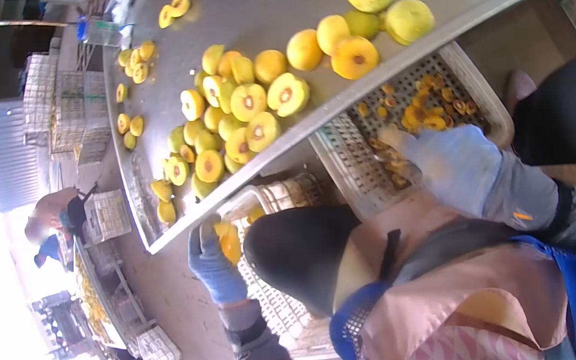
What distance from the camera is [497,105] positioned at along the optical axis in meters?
0.373

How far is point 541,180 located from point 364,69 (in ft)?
0.902

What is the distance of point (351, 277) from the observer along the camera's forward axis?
426mm

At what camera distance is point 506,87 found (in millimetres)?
528

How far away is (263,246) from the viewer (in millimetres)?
474

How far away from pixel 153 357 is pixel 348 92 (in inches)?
107.48

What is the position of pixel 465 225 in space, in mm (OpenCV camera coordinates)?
(250, 71, 348)

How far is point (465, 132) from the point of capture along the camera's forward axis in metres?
0.262

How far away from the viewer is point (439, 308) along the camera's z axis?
0.607 feet

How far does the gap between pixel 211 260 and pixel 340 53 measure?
32.4 centimetres

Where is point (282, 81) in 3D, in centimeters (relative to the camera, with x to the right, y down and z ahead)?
(-1.2, -15.3, 42.8)

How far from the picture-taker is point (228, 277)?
365 mm

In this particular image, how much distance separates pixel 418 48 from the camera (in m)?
0.290

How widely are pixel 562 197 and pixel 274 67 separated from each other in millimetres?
459

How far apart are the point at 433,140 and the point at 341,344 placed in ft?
0.766

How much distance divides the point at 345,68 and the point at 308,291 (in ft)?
1.256

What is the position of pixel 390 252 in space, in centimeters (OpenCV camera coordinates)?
(16.4, 12.1, 43.3)

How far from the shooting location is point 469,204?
244 mm
